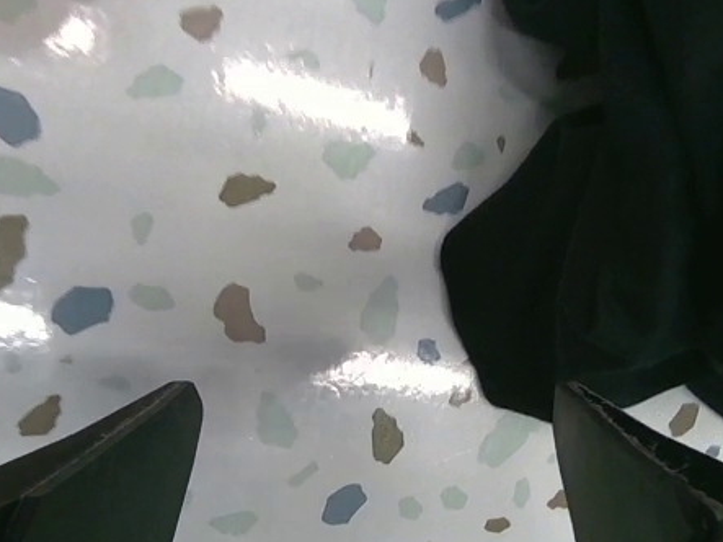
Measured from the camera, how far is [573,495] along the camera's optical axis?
0.127m

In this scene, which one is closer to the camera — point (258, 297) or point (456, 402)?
point (258, 297)

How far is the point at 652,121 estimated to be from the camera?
129 mm

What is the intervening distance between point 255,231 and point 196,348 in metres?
0.037

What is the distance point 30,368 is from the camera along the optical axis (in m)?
0.172

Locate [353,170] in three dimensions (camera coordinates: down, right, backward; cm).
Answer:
(-2.9, -0.2, -18.9)

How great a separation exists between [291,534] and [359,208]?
105mm

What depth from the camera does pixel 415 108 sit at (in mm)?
191

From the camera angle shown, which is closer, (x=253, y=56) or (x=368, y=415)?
(x=253, y=56)

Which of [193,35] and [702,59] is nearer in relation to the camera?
[702,59]

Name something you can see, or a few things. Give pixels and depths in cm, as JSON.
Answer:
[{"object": "black t-shirt", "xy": [692, 139], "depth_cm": 12.4}]

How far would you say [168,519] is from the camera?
0.129m

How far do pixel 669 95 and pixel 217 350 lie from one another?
13.3cm

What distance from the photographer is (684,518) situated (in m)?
0.076

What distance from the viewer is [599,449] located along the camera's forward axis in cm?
11.0

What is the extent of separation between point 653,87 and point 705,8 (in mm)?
17

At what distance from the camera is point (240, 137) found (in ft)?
0.585

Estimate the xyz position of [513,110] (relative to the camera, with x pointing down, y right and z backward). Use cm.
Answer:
(-5.1, 4.8, -20.0)
